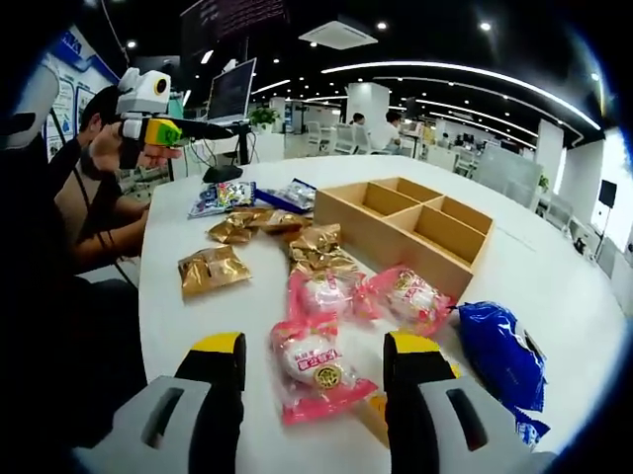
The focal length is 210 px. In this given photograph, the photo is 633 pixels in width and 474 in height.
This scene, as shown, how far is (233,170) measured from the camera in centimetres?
45.4

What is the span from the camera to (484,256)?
232mm

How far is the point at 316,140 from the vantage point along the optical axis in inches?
166.46

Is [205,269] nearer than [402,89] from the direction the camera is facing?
Yes

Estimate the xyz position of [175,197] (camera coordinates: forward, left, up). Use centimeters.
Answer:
(35.9, 29.0, 9.0)

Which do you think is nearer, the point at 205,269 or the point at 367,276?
the point at 205,269

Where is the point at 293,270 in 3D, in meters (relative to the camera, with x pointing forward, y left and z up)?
(0.186, 0.019, -0.026)

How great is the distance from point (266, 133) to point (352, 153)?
177.8cm

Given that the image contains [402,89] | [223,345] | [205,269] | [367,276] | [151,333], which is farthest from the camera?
[402,89]

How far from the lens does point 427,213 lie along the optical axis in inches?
9.64

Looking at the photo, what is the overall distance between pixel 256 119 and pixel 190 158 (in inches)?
35.33

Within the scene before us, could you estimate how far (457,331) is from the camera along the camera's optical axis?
0.439 feet

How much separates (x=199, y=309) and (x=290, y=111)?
5.881 meters

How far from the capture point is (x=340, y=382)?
9.2 centimetres

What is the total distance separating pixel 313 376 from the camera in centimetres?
9.4

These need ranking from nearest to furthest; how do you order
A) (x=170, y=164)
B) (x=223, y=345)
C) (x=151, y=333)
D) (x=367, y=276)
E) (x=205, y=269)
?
1. (x=223, y=345)
2. (x=151, y=333)
3. (x=205, y=269)
4. (x=367, y=276)
5. (x=170, y=164)

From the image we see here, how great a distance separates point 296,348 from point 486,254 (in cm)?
30.0

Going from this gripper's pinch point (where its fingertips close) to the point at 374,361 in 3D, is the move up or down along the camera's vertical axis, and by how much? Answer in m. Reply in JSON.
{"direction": "down", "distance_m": 0.026}

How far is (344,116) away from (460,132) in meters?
3.319

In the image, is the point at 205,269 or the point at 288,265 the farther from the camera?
the point at 288,265

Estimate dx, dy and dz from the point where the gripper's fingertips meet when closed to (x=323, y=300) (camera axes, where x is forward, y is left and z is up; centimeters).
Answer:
(1.6, 0.5, 1.3)

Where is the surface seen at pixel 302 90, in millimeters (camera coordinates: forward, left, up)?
(4695, 353, 4189)

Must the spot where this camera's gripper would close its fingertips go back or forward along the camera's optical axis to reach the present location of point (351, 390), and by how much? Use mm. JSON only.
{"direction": "back", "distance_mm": 39}

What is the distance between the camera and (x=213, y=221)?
27.4 cm

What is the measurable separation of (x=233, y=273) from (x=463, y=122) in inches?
265.97

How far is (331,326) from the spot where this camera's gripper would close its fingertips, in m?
0.002

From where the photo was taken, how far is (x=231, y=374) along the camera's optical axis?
0.068 metres
